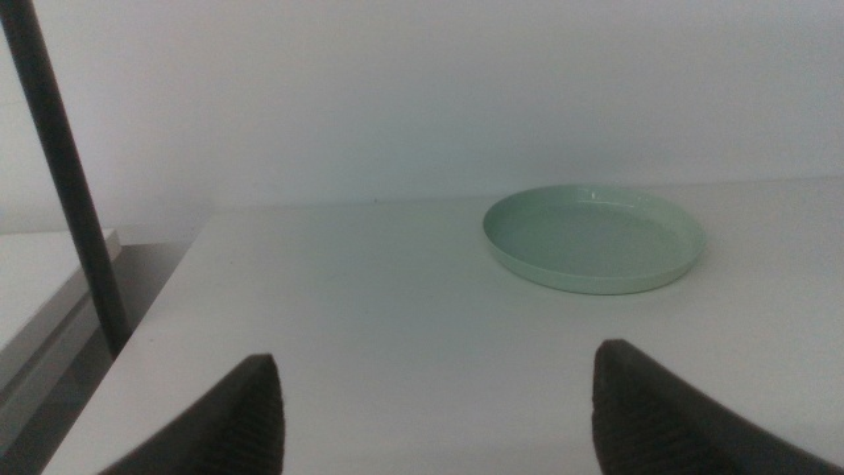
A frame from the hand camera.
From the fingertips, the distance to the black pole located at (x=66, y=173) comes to 13.8 inches.
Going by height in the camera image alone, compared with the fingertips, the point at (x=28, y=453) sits lower.
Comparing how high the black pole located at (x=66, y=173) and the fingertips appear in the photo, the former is higher.
